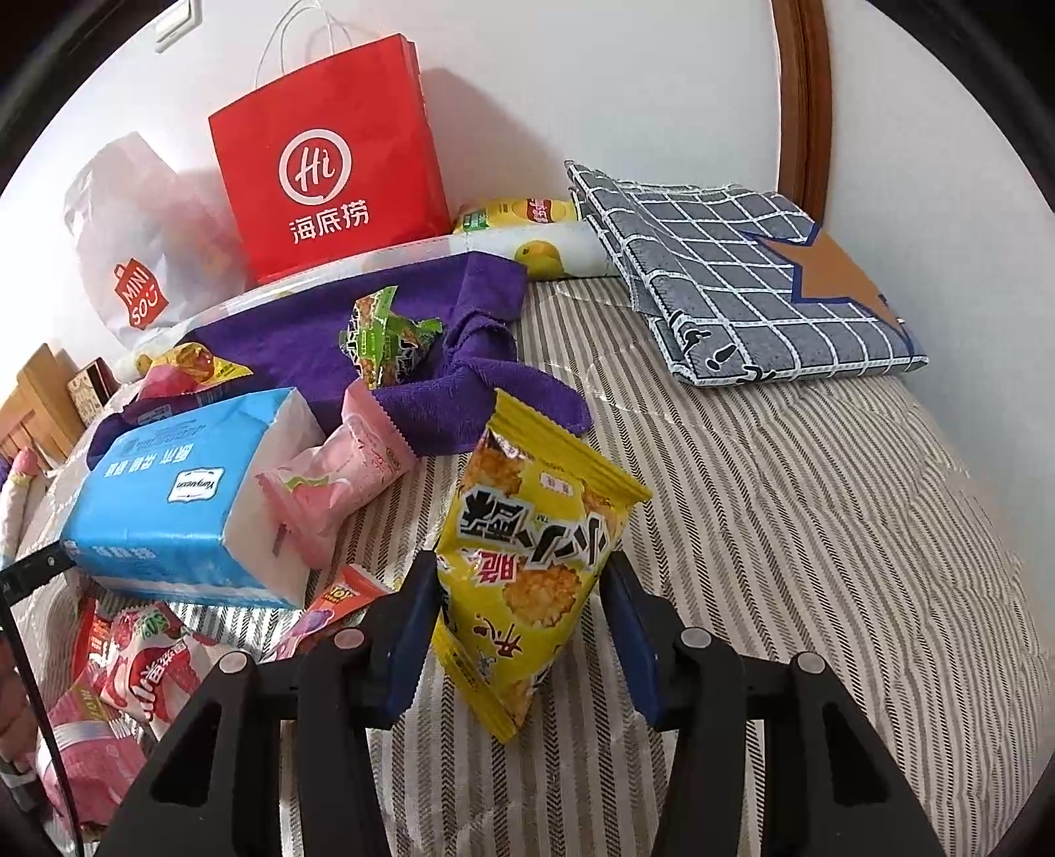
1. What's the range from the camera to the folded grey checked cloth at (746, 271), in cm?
26.4 centimeters.
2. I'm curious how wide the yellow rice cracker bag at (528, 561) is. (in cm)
4.1 centimeters.
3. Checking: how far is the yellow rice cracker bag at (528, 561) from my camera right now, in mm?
97 millimeters.
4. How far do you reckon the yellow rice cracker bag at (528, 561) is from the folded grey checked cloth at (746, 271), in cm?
30.0 centimeters.
